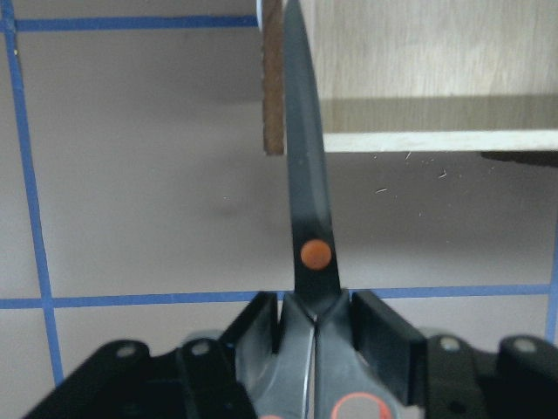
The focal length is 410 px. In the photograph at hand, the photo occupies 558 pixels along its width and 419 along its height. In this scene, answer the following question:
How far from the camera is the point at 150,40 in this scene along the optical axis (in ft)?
1.107

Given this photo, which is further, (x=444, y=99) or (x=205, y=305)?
(x=205, y=305)

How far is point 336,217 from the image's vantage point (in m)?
0.367

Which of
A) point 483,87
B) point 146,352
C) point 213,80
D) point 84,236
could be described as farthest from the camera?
point 84,236

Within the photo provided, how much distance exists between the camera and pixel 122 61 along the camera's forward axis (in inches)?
13.39

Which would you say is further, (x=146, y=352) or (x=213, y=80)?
(x=213, y=80)

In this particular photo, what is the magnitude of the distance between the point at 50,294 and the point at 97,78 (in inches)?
8.00

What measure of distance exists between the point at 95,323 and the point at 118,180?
0.139m

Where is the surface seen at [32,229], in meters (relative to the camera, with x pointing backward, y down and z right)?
(-0.367, 0.019, -0.229)

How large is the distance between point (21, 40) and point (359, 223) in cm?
32.6

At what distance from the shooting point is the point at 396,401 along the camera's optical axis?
0.420 feet

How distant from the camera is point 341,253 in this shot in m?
0.373

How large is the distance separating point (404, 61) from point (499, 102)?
8.0 cm

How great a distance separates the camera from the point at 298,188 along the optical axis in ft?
0.466

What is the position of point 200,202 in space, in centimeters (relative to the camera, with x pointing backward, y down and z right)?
(-36.3, -0.5, -7.6)

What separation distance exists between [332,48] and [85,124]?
217 mm

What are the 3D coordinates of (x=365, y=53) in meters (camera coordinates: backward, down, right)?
(-0.302, -0.115, 0.059)

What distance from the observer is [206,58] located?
13.40 inches

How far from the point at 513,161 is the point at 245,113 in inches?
9.39

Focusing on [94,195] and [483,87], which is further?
[94,195]

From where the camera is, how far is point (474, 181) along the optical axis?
362mm

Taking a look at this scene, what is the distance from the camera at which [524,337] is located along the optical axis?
107 millimetres

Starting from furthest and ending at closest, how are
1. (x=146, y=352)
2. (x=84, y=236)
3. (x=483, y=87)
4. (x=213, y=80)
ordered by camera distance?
(x=84, y=236)
(x=213, y=80)
(x=483, y=87)
(x=146, y=352)
